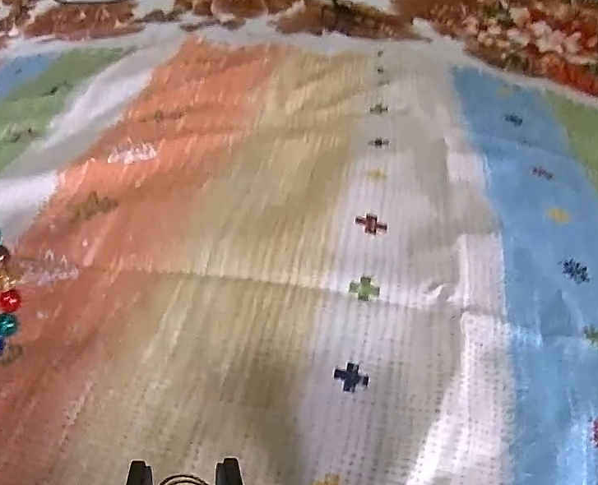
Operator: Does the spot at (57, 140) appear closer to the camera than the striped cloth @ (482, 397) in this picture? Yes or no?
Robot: No.
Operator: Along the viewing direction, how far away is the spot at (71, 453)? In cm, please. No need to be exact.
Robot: Looks like 19 centimeters.
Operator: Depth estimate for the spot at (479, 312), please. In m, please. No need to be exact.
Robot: Somewhere near 0.26 meters.
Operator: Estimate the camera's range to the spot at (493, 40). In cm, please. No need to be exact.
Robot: Close to 65 centimeters.
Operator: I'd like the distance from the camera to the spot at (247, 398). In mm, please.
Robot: 220 millimeters, roughly.
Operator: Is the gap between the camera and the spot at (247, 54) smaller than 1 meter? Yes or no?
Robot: Yes.
